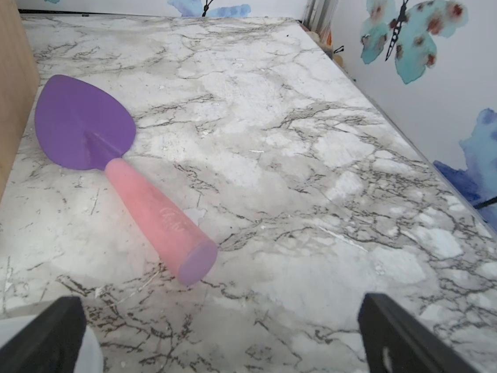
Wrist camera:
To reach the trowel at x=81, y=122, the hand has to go left.
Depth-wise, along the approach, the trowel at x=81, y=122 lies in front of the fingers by 0.167 m.
